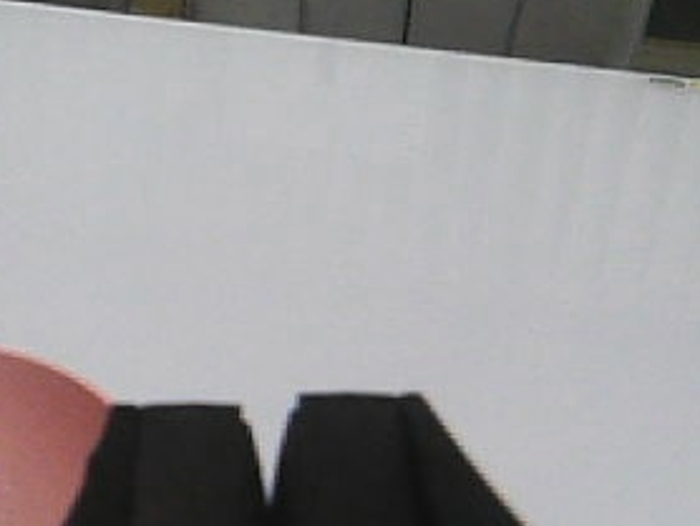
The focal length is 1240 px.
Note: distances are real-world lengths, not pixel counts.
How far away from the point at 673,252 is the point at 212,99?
0.969 ft

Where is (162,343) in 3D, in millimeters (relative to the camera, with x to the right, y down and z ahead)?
(-78, 33, 512)

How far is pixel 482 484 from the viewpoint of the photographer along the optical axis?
0.100 m

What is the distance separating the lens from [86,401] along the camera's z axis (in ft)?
1.270

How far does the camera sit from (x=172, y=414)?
109 mm

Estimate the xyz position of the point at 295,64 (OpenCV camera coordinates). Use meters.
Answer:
(-0.037, -0.138, 0.855)

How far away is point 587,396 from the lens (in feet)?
1.705

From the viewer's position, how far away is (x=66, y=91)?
760 millimetres

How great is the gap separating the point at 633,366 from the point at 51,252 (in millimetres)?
262

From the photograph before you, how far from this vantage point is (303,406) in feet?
0.377

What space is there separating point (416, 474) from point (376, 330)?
0.440m

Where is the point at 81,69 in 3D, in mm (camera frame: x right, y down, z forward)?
(-176, -127, 796)

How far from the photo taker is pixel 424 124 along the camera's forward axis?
777 millimetres

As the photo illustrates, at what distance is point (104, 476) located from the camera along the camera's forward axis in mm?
100

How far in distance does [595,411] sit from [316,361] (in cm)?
11.2

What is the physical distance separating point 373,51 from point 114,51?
0.192m

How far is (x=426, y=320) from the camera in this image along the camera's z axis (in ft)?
1.830

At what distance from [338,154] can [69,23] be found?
0.915 feet
